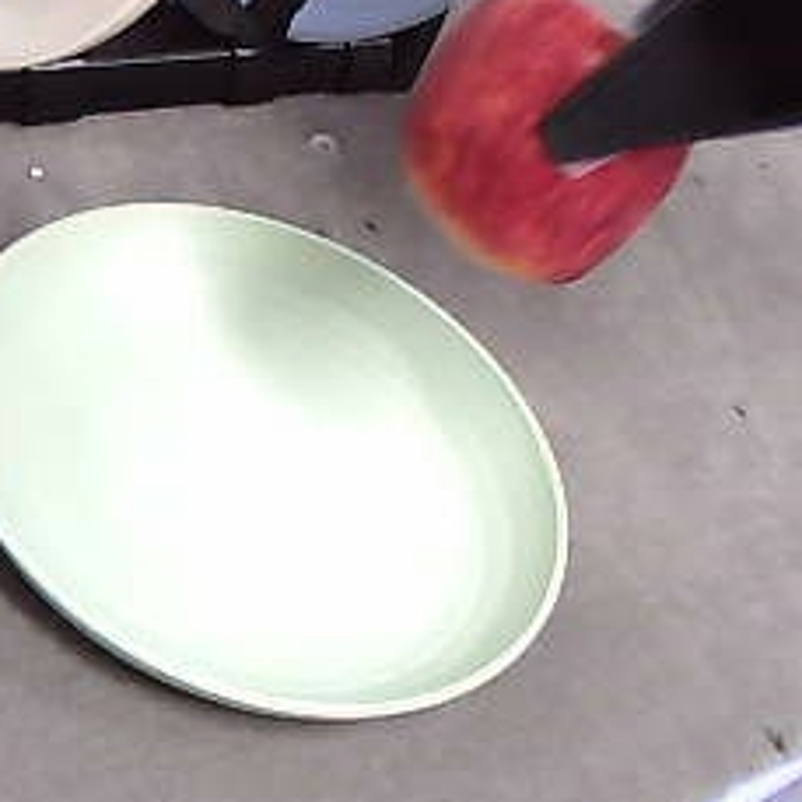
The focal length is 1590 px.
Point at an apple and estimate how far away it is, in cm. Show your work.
Location: (541, 222)
Edge pixels: (438, 47), (639, 226)
Apparent size = √((639 − 438)² + (226 − 47)²) = 269 px
Physical size ≈ 7.4 cm
Depth = focal length × physical size ÷ apparent size = 1590 × 7.4 ÷ 269 = 43.7 cm
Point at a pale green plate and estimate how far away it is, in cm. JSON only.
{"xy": [222, 432], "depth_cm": 50.3}
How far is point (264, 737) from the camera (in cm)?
44.7
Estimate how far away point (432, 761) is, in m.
0.467
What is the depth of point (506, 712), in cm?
49.0
